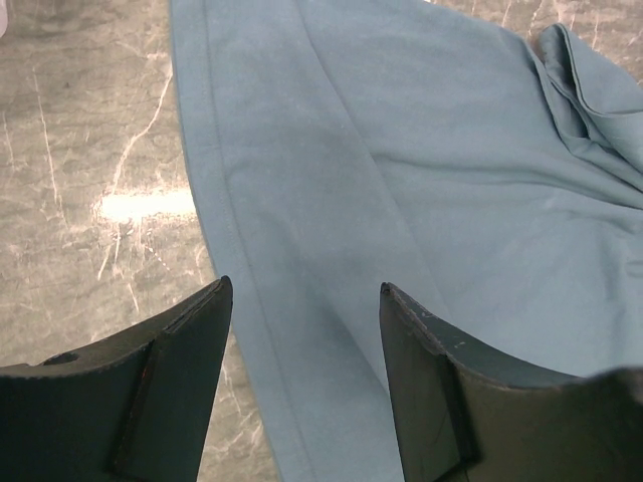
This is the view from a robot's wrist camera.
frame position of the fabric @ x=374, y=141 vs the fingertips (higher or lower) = Higher.
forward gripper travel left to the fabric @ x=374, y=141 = 16.9 centimeters.
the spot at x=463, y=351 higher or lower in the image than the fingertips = Lower.
